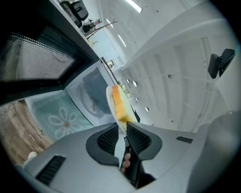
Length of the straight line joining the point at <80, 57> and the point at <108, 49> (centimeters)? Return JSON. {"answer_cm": 532.4}
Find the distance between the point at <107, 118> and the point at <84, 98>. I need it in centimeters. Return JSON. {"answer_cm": 20.1}
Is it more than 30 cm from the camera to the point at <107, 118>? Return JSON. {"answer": true}
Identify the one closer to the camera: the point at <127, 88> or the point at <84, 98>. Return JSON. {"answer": "point at <84, 98>"}
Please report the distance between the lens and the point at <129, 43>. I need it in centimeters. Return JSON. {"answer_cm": 330.4}
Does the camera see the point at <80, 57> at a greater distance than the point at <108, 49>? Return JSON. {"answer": false}
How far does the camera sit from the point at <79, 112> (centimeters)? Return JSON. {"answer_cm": 27.0}
